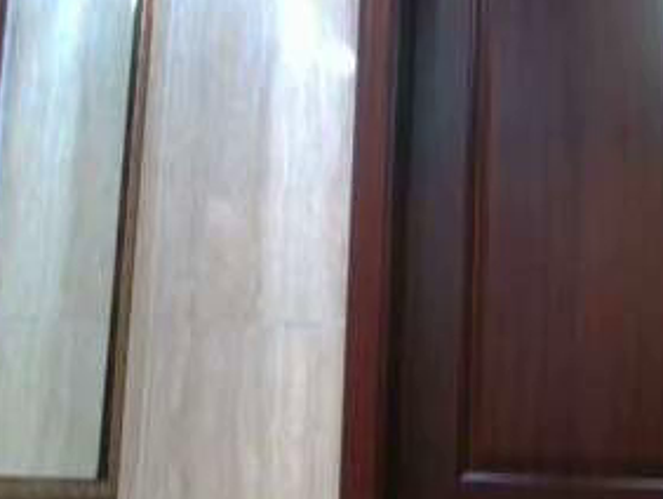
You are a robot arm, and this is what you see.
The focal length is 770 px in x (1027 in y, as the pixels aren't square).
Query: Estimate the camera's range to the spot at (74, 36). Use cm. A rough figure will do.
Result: 163 cm
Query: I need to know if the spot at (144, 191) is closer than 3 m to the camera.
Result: yes
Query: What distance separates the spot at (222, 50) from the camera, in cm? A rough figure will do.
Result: 155 cm
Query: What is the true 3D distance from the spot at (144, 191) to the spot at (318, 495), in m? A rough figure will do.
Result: 0.54 m
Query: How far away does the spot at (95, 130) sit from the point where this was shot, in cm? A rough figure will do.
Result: 158 cm
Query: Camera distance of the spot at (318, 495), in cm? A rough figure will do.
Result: 132 cm
